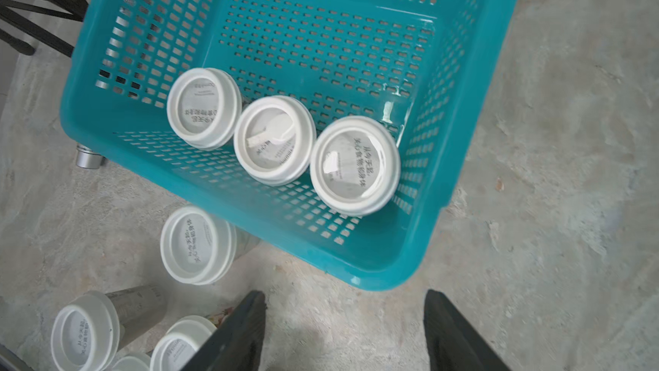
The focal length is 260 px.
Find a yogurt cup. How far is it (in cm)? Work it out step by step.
Location: (356, 159)
Edges: (310, 166), (400, 166)
Apparent size = 400 - 310 = 90 px
Real size ~ 6.9 cm
Distance = focal length * real size / apparent size = 260 * 6.9 / 90 = 19.9 cm
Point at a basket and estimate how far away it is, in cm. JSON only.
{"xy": [351, 13], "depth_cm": 29.5}
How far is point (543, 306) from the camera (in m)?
0.22
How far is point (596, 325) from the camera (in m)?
0.21
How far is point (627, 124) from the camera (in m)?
0.22
